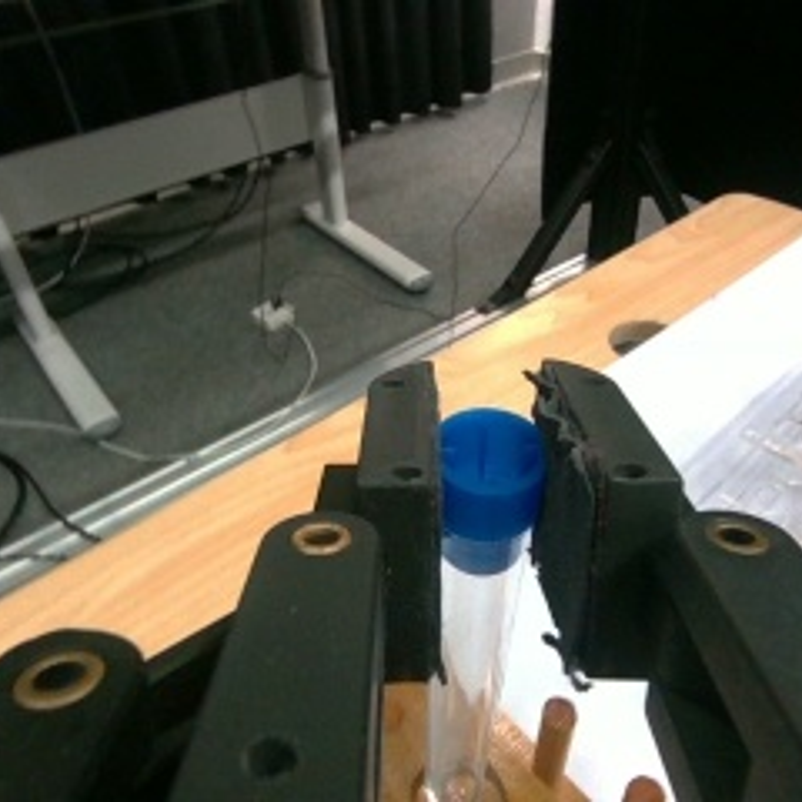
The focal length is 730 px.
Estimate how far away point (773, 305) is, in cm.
47.4
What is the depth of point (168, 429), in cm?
136.0
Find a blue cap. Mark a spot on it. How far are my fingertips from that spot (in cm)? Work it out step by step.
Where the fingertips would meet: pixel (479, 450), depth ≈ 11.4 cm
Blue cap: pixel (492, 456), depth ≈ 8.9 cm
Forward = object depth - fingertip depth = 8.9 - 11.4 = -2.5 cm
Right of the fingertips ≈ 0.0 cm
Down from the fingertips ≈ -0.1 cm
Distance = sqrt(forward^2 + right^2 + down^2) = sqrt((-2.5)^2 + 0.0^2 + (-0.1)^2) = 2.5 cm
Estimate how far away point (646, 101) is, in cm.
145.7
